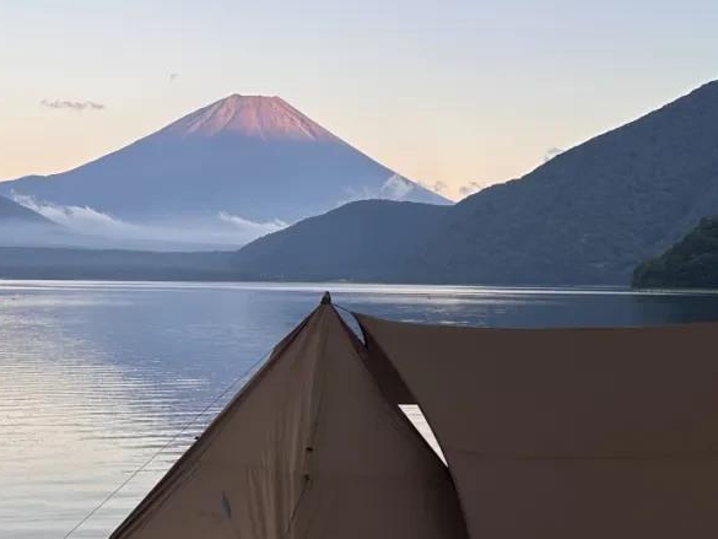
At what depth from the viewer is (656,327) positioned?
12.9m

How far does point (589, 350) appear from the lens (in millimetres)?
12391

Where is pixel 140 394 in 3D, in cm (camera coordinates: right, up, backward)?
(-731, -420, -4385)

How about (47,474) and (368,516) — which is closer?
(368,516)

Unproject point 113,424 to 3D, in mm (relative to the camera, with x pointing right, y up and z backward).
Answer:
(-6637, -4189, -35404)

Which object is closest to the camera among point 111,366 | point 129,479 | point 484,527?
point 484,527

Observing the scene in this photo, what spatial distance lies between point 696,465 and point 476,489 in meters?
2.16

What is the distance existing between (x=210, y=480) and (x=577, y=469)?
10.5ft

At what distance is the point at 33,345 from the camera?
70996mm

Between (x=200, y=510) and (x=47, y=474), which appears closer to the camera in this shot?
(x=200, y=510)

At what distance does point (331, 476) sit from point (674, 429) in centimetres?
321

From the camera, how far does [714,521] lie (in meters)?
11.9

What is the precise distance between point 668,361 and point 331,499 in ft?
11.6

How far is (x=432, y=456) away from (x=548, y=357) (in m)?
1.45

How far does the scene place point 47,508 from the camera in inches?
881

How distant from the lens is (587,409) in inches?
475

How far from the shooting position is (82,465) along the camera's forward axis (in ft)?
91.1

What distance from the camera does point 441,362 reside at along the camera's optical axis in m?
12.1

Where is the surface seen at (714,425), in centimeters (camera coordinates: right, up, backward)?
(323, -142, -1228)

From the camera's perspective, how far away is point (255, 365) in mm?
55125

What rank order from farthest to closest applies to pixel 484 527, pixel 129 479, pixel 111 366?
pixel 111 366
pixel 129 479
pixel 484 527

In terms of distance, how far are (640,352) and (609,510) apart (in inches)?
65.0

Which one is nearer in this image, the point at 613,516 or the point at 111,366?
the point at 613,516
